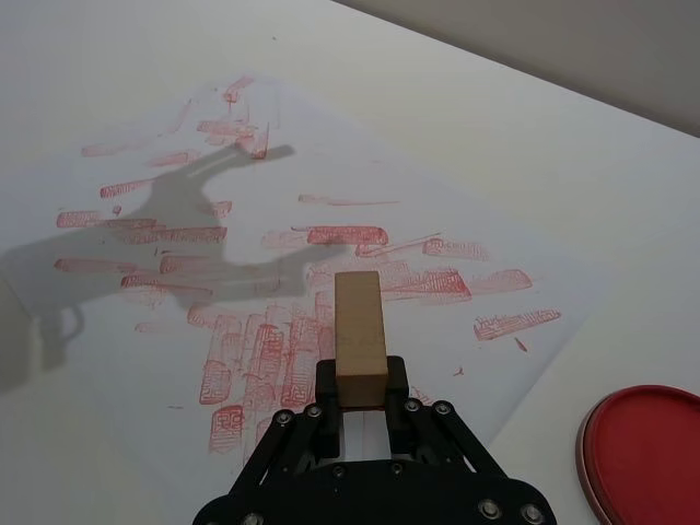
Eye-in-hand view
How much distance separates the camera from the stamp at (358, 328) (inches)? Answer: About 6.3 inches
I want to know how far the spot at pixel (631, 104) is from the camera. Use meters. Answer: About 0.311 meters
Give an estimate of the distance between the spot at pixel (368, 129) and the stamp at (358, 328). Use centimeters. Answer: About 16.9 centimeters
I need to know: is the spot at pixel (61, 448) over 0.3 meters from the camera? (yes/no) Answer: No
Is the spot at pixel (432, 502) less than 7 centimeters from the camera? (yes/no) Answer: No
